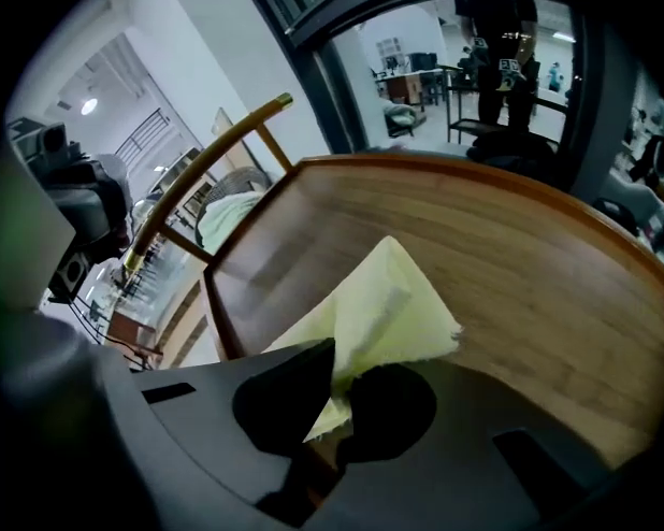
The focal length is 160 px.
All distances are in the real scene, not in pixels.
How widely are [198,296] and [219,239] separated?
1.123m

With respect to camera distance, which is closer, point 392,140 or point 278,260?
point 278,260

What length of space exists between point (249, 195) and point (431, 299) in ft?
3.122

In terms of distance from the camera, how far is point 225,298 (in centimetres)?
19.9

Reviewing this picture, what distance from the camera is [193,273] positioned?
4.472 feet

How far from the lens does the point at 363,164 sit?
203 millimetres

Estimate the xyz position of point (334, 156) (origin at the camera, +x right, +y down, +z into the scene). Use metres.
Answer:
(0.003, -0.178, 0.234)

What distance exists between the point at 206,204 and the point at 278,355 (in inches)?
43.10

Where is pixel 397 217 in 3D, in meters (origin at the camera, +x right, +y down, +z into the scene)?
(0.060, -0.044, 0.139)

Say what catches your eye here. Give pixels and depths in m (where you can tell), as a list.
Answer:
- shelf [531, 271]
- cloth [387, 302]: 0.100 m

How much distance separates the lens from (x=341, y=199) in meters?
0.188

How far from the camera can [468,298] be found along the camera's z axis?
0.276 feet

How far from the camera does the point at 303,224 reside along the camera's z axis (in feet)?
0.645

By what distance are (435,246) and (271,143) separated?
0.312m

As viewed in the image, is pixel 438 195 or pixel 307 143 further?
pixel 307 143

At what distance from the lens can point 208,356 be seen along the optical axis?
1.085 meters

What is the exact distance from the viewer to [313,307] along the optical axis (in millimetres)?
133
